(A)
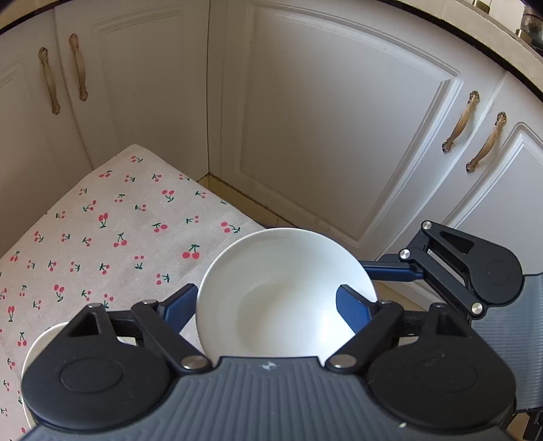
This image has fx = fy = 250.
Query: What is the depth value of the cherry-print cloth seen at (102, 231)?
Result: 0.208m
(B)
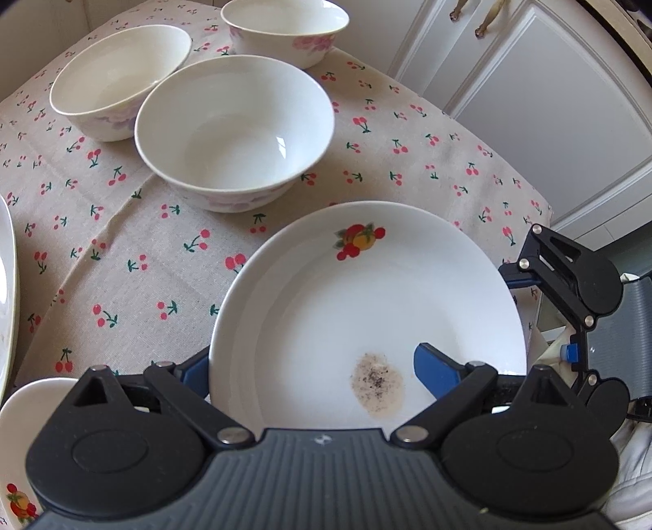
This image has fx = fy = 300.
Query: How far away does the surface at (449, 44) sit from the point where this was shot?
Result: 0.444m
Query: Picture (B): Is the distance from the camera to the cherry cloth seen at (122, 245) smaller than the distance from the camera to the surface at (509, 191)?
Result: yep
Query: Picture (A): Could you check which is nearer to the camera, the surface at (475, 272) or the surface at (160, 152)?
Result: the surface at (475, 272)
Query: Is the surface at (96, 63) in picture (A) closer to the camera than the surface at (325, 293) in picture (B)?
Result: nope
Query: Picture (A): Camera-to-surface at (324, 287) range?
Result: 0.163m
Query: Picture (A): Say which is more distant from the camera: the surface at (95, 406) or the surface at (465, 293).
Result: the surface at (465, 293)
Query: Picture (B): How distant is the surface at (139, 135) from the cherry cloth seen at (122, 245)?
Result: 0.068m
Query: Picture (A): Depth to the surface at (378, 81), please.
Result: 0.380m
